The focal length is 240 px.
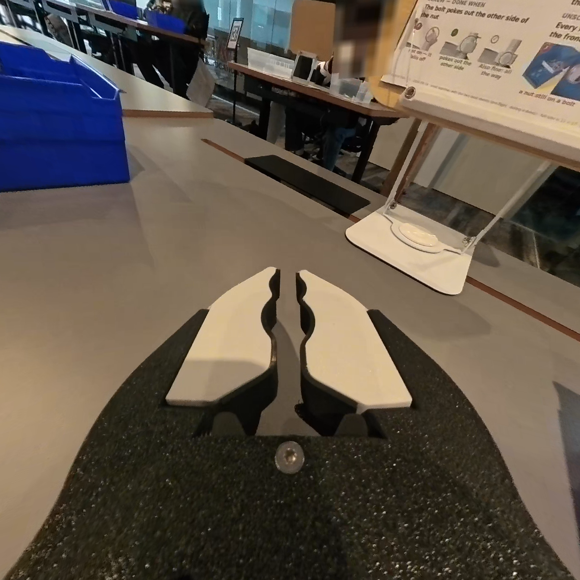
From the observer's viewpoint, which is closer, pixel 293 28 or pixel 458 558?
pixel 458 558

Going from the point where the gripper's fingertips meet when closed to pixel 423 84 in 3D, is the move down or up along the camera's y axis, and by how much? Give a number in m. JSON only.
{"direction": "up", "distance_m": 0.237}

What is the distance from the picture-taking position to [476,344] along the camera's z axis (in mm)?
246

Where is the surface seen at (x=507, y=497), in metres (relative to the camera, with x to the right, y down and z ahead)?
(0.041, 0.040, 0.046)

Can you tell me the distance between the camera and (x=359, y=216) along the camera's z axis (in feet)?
1.362

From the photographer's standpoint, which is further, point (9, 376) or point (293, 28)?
point (293, 28)

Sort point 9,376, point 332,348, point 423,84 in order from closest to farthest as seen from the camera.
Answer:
point 332,348 → point 9,376 → point 423,84

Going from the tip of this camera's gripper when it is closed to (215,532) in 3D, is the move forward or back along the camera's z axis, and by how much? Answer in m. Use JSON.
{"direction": "back", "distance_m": 0.103}

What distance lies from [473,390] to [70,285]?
343 mm

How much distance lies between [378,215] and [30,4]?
598.4 cm

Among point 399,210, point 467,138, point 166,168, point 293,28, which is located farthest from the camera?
point 467,138

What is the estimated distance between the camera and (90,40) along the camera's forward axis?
320.3 cm

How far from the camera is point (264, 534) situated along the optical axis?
1.54 inches

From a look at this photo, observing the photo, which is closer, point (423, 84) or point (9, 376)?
point (9, 376)

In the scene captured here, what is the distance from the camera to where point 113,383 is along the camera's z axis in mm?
151

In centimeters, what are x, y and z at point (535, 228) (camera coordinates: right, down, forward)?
(294.0, -73.3, 291.5)

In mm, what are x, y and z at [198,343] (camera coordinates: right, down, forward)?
(-30, 17, 79)

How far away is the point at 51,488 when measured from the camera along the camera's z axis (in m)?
0.114

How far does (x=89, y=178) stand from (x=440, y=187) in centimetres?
388.1

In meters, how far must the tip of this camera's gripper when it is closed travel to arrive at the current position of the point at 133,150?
0.439

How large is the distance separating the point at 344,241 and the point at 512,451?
0.861 feet

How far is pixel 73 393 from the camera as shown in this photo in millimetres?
143

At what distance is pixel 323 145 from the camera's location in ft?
6.529

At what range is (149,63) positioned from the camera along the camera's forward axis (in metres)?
2.811

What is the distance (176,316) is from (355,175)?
6.678 ft

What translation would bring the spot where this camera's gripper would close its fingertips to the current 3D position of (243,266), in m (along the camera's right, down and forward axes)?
(-0.049, -0.014, 0.114)

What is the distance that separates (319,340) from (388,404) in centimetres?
2.7
